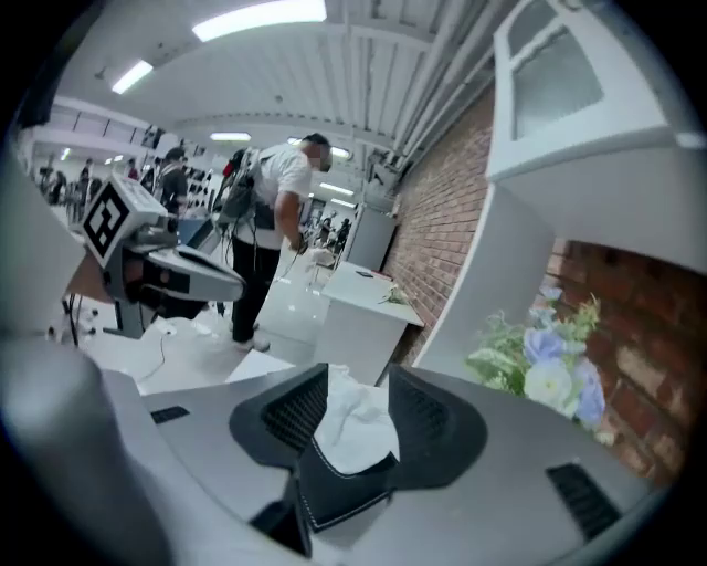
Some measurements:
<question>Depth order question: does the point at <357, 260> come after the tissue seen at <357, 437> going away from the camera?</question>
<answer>Yep</answer>
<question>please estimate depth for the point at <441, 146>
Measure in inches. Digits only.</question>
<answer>51.5</answer>
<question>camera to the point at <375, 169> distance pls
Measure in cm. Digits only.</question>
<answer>291.1</answer>
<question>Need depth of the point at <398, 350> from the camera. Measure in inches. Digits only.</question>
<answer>42.5</answer>
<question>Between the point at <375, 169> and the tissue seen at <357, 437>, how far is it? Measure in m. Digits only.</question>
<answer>3.688</answer>
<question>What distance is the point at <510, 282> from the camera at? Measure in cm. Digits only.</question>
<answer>27.4</answer>
